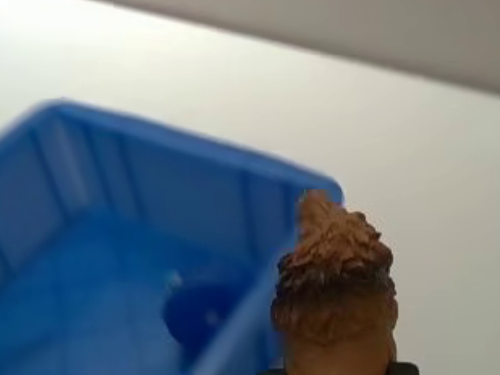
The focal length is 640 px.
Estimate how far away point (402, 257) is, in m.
0.360
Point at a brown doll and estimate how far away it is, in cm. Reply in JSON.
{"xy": [332, 312], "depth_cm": 15.6}
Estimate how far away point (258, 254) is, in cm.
34.1
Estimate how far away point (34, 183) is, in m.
0.343
